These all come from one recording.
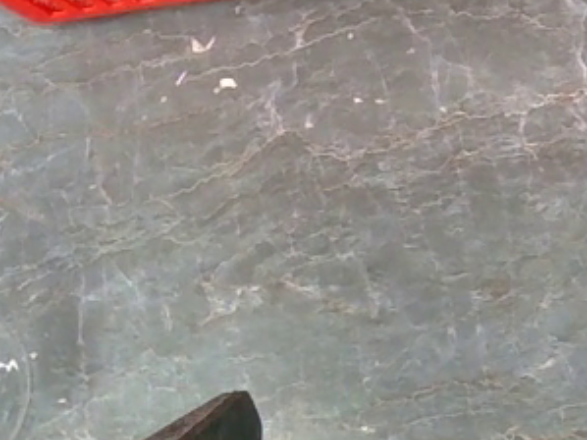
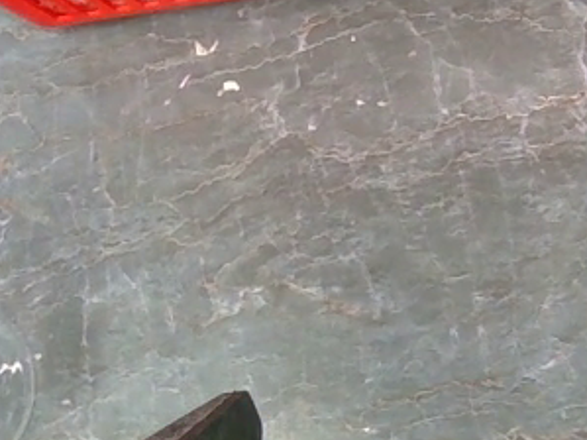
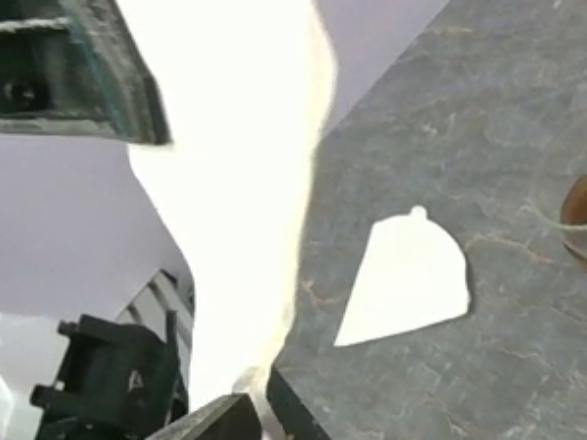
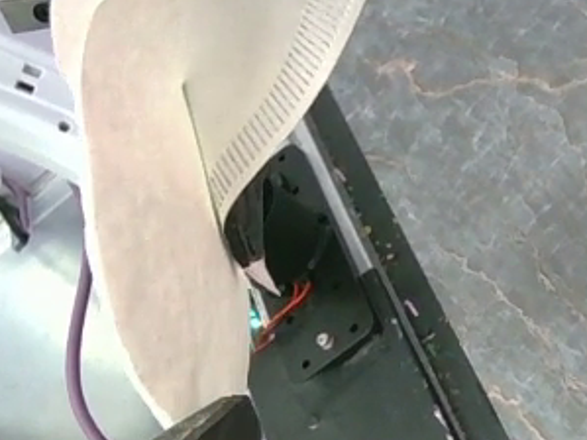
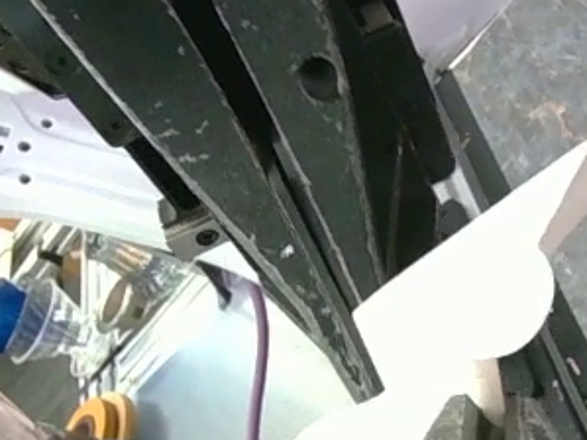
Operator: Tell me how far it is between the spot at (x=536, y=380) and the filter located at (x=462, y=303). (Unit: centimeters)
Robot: 40.2
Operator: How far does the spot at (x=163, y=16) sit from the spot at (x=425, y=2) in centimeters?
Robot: 65.3
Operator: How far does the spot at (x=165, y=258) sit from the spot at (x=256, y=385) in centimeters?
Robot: 28.4
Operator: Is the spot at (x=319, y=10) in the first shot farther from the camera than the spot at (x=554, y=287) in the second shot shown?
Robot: yes
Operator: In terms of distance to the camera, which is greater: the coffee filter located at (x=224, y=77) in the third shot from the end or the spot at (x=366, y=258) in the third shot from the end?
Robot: spot at (x=366, y=258) in the third shot from the end
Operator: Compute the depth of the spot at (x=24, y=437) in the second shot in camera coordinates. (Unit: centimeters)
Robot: 42.0
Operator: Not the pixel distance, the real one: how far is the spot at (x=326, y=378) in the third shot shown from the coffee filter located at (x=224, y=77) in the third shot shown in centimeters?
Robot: 47.6
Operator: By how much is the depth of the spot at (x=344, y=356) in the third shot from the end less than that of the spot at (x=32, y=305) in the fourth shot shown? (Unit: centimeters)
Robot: 19.9
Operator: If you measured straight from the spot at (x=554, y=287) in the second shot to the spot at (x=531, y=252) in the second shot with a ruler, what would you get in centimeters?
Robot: 2.0
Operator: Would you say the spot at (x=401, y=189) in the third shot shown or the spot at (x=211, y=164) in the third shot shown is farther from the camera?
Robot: spot at (x=401, y=189) in the third shot shown
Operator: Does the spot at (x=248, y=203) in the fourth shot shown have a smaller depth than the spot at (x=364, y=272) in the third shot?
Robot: yes
